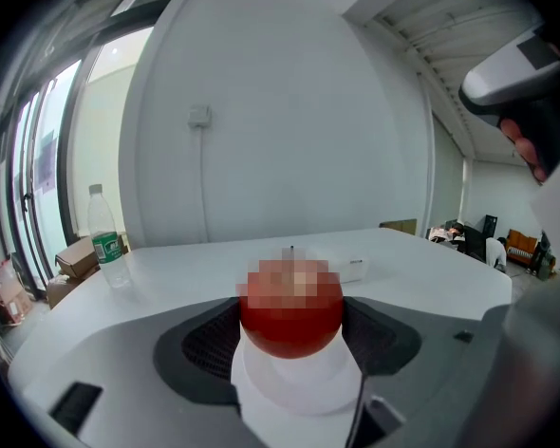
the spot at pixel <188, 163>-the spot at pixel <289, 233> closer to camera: spot at pixel <188, 163>
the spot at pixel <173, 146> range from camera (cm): 47
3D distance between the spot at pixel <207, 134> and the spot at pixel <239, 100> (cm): 20
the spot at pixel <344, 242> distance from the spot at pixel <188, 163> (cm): 67
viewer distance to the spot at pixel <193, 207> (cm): 54
